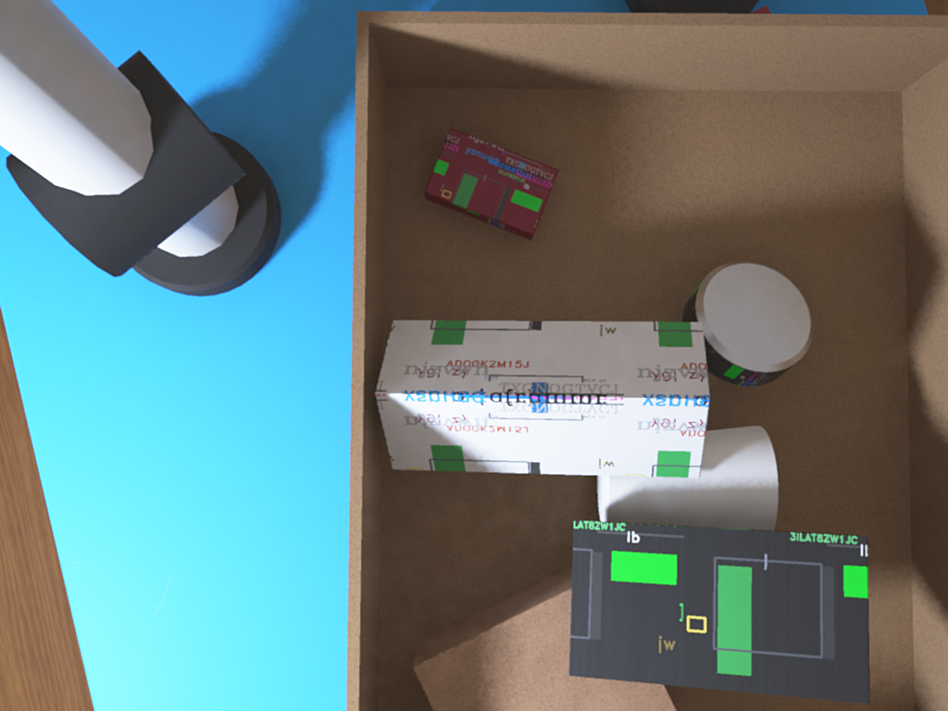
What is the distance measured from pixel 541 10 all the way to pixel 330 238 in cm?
23.4

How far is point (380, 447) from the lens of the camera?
2.212 feet

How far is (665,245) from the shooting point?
2.277ft

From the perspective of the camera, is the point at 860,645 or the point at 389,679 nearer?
the point at 860,645

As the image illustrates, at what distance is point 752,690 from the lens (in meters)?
0.550

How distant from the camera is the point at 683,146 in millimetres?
698

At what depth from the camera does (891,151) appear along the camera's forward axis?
698 mm

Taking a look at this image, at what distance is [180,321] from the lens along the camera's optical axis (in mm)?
694

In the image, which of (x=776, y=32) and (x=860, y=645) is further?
(x=776, y=32)

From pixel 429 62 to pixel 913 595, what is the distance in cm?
51.3

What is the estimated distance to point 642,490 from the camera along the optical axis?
24.08 inches

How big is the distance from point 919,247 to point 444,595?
42.2 centimetres

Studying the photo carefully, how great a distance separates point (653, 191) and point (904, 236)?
0.188m

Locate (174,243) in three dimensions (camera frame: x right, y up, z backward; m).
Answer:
(-0.196, 0.073, -0.615)

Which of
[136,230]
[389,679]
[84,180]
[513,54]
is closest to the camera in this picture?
[84,180]

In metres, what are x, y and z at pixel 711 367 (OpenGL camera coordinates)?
(0.164, -0.008, -0.648)

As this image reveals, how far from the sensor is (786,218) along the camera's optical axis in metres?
0.695

